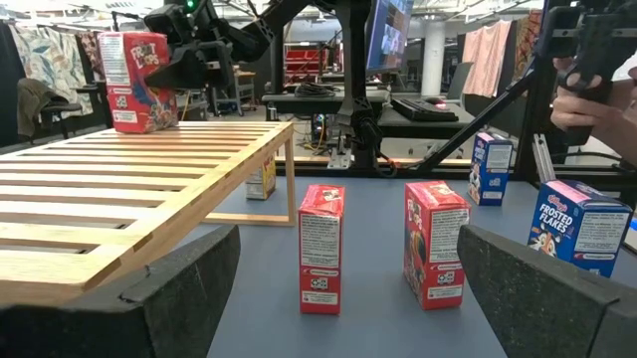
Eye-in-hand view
Give me the side offset to the red cereal box at x=133, y=51, measured from the fingertips. Report lengths in centimetres.
I'd say 23.8 centimetres to the left.
Robot self-check: advance 70 centimetres in gripper direction; still short of the red cereal box at x=133, y=51? Yes or no?
No
